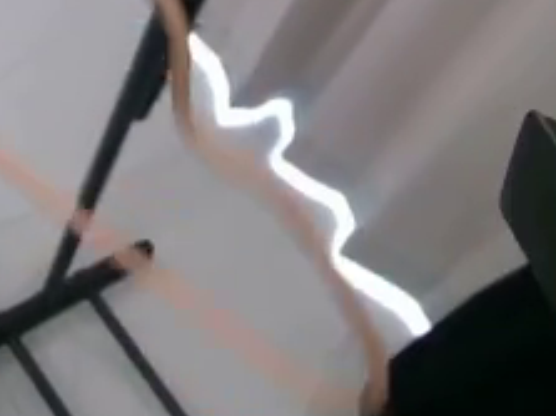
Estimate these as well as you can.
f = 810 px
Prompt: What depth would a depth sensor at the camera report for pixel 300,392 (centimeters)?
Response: 128 cm.

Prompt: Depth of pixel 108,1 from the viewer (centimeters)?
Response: 152 cm.

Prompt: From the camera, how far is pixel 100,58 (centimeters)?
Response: 145 cm.

